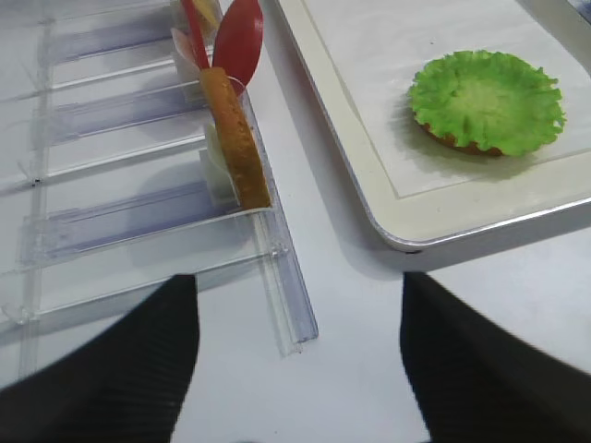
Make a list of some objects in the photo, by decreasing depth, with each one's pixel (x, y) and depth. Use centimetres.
white paper sheet: [377, 48], 42.8 cm
white tray: [361, 59], 42.0 cm
red plastic spoon: [239, 38], 36.4 cm
clear acrylic rack: [110, 179], 35.9 cm
green lettuce: [486, 99], 35.8 cm
brown patty: [472, 149], 33.7 cm
toy bread slice: [237, 145], 25.6 cm

